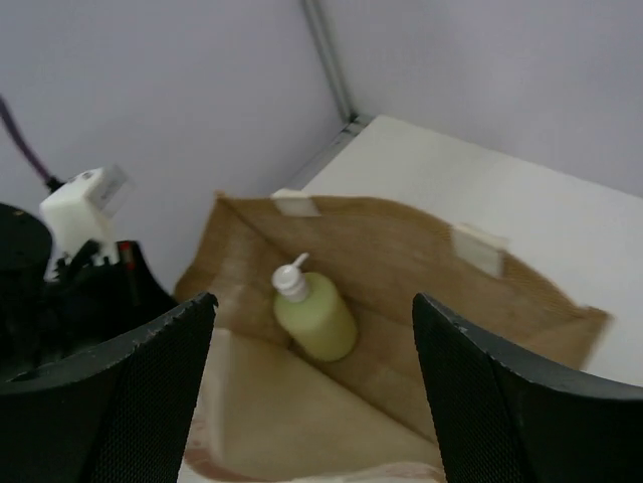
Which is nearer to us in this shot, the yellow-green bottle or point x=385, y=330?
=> the yellow-green bottle
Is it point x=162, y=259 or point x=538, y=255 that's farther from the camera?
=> point x=162, y=259
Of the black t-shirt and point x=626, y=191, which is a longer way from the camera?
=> not found
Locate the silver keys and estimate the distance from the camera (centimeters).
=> silver keys not visible
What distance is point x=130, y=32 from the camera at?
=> 53.1 cm
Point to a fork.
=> fork not visible
